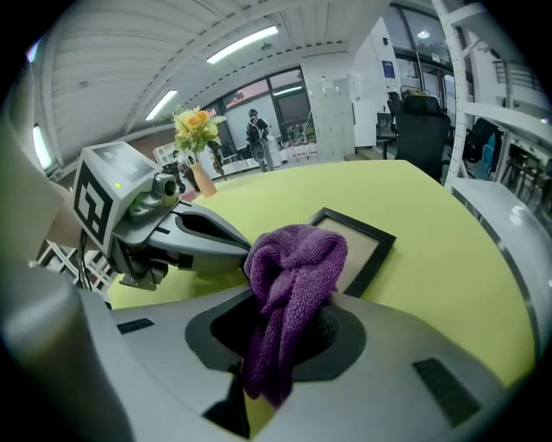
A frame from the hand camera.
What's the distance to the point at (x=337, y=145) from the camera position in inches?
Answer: The photo places the point at (x=337, y=145) at a depth of 104.2in.
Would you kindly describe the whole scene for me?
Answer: A gripper holds a purple cloth above a yellow-green table, with a dark-framed flat object lying behind it and another gripper-like device to the left. A vase of yellow and orange flowers stands towards the far left of the table. Beyond it is a bright indoor room with ceiling lights, a black office chair, white shelving and a person standing in the background.
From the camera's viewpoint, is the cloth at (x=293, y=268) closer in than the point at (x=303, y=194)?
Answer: Yep.
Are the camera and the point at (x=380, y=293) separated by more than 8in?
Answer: Nope.
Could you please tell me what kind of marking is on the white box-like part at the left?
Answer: It has a black-and-white square marker pattern, similar to a fiducial tag.
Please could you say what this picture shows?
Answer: It shows a wide-angle view from a gripper holding a purple cloth over a yellow-green table in a bright workspace.
